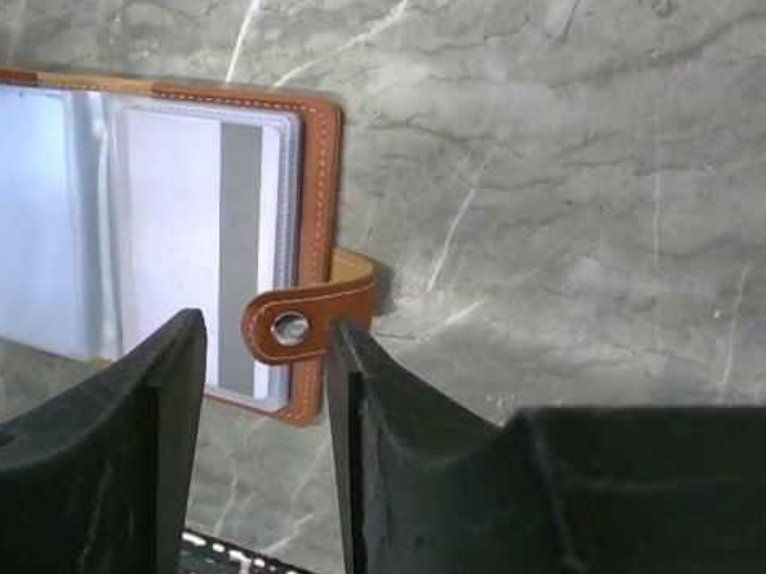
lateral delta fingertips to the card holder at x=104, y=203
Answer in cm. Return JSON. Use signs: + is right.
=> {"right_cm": -5.7}
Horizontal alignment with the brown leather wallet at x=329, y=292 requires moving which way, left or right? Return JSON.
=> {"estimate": "right"}
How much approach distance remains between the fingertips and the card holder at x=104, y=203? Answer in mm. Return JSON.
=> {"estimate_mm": 59}
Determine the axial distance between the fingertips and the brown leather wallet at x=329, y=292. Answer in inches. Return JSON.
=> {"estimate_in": 0.6}
